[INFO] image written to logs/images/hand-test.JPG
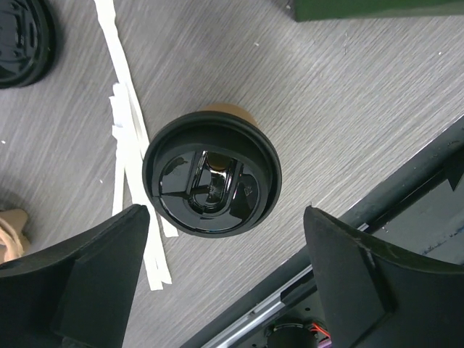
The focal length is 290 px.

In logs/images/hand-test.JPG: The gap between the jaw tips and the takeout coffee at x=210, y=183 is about 2.5cm.
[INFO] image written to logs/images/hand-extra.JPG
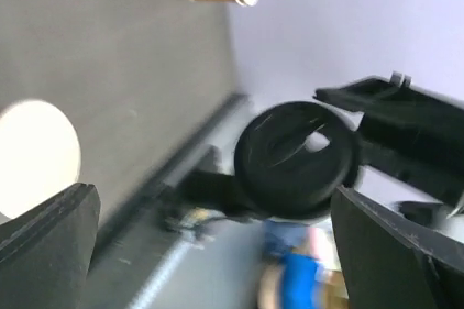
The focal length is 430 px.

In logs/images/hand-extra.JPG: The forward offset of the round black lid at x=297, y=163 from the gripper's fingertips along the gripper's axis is 9.7cm.
